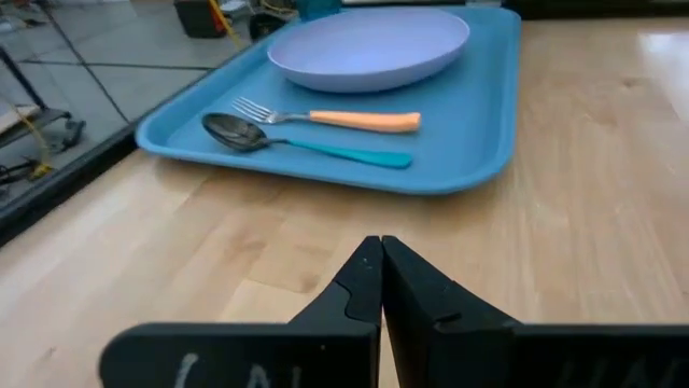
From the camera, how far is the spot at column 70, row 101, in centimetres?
Somewhere near 272.0 centimetres.
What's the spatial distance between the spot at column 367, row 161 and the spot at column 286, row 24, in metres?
Around 0.395 metres.
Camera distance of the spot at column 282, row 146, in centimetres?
Approximately 33.9 centimetres.
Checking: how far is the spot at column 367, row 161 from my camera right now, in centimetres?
29.8 centimetres.
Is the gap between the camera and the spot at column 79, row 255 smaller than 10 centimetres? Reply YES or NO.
NO.
